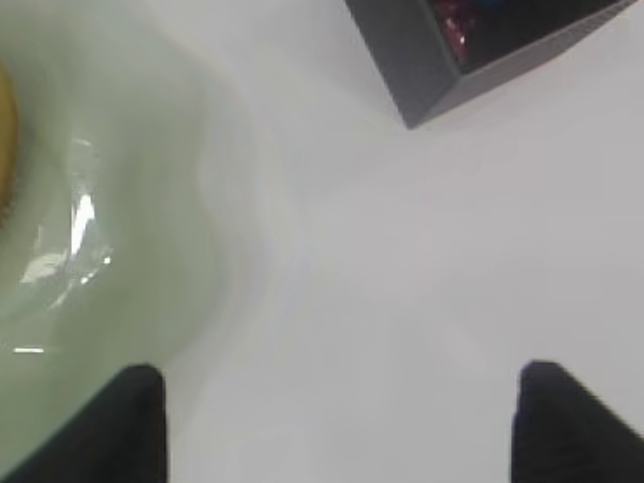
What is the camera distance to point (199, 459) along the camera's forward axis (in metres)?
0.35

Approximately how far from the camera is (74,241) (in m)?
0.34

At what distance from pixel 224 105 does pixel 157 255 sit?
2.88 inches

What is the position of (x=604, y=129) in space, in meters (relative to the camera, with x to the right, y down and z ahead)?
(0.119, -0.047, 0.359)

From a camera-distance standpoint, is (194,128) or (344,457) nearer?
(194,128)

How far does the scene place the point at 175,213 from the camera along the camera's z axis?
30.8 cm

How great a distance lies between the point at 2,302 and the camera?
1.118 feet

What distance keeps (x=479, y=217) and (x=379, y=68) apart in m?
0.07

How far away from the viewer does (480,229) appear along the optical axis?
35.6cm

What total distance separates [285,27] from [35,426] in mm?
183

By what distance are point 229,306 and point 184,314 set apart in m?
0.05

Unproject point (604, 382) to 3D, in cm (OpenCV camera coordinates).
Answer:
(11.7, 5.8, 36.0)

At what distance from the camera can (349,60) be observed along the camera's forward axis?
0.35 m

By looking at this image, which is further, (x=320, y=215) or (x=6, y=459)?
(x=320, y=215)

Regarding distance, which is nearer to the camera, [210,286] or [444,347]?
[210,286]

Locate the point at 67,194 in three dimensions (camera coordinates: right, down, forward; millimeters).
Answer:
(-101, -19, 342)

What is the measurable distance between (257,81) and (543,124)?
0.397ft

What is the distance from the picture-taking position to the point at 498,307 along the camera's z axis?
357mm

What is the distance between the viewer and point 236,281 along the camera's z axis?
1.152ft

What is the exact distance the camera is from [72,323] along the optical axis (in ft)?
1.12

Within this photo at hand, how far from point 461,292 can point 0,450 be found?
0.19 m
